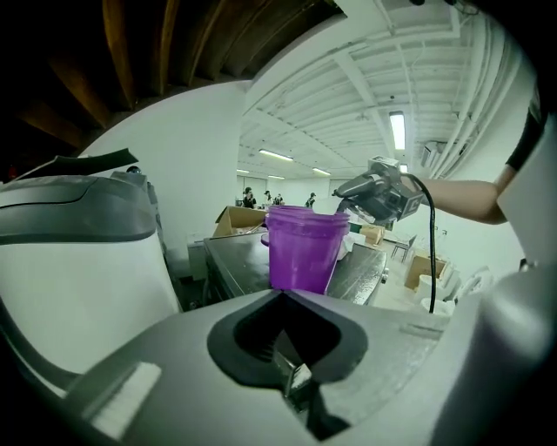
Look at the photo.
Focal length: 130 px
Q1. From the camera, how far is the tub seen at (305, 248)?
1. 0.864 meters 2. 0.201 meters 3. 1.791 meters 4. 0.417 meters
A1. 2

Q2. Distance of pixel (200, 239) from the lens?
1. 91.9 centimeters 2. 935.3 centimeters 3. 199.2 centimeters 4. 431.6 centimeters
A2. 1

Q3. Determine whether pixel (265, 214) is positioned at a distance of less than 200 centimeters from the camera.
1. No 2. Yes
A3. 2

